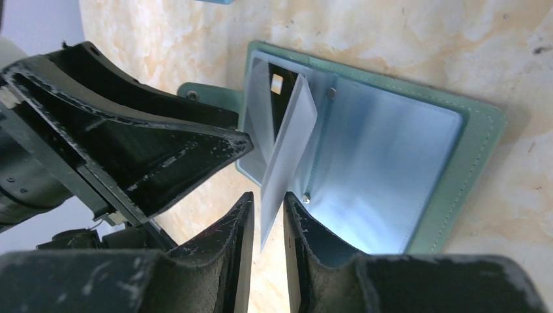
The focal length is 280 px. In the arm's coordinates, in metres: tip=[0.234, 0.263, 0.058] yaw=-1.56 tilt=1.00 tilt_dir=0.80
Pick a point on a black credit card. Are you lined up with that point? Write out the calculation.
Black credit card: at (283, 77)
Going straight down, the gripper lands at: (324, 179)
Gap right in the picture ≈ -0.031 m
Gap up in the picture ≈ 0.063 m
Picture right, in the arm's axes = (cos(yaw), sin(yaw)) = (cos(-1.56), sin(-1.56)) = (0.011, -1.000)
Picture up, in the arm's axes = (-sin(yaw), cos(yaw)) = (1.000, 0.011)
Move = gap right × picture right + gap up × picture up = -0.031 × (0.011, -1.000) + 0.063 × (1.000, 0.011) = (0.063, 0.032) m
New position = tip + move = (0.234, 0.263) + (0.063, 0.032) = (0.297, 0.295) m
Length of the move = √(0.063² + 0.032²) = 0.071 m
Lined up (within 0.02 m)? 0.071 ≥ 0.02, so no
